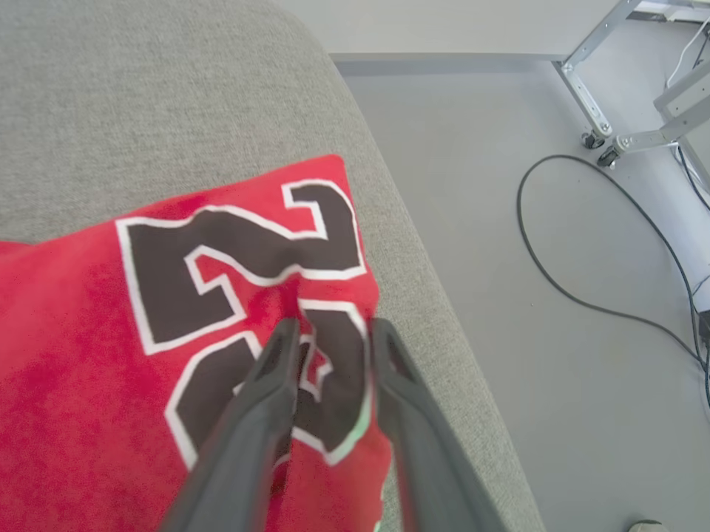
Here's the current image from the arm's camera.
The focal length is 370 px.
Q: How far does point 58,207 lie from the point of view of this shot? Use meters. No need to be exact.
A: 0.14 m
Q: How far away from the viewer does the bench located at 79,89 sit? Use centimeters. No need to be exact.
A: 18 cm
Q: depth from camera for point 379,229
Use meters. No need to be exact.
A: 0.21 m
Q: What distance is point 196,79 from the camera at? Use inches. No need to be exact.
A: 8 in
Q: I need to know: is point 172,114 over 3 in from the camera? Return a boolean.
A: True
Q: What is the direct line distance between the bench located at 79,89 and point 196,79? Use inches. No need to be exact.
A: 2 in
